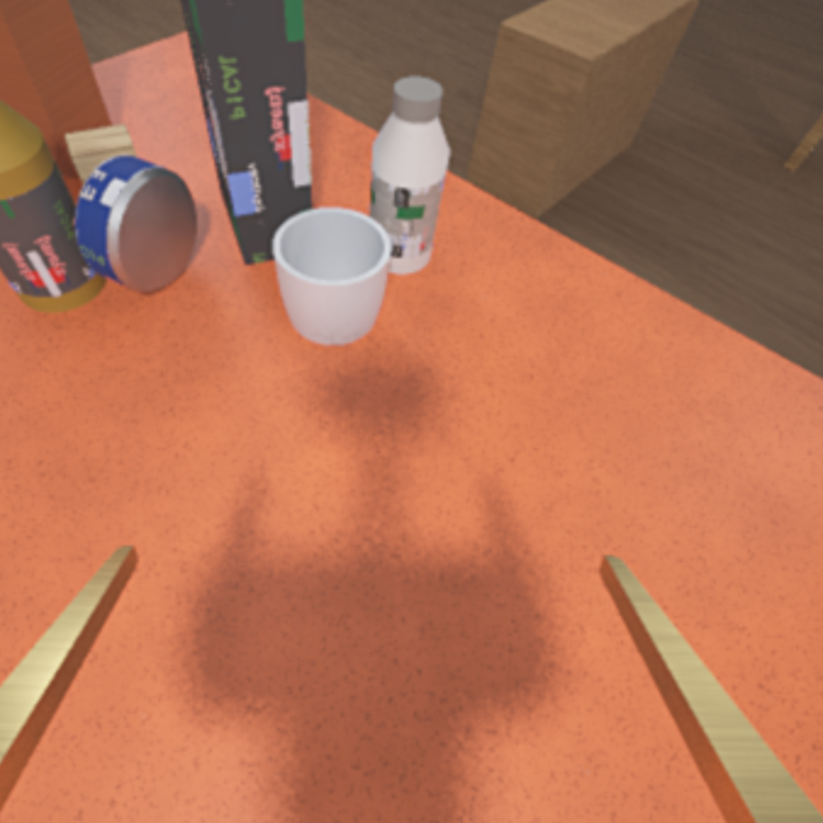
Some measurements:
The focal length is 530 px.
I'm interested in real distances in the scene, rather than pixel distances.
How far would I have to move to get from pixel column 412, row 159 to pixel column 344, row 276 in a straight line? about 9.5 cm
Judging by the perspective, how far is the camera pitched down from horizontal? about 55°
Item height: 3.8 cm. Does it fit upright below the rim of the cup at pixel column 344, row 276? yes
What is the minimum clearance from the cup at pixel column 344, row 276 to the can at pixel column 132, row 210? about 8.0 cm
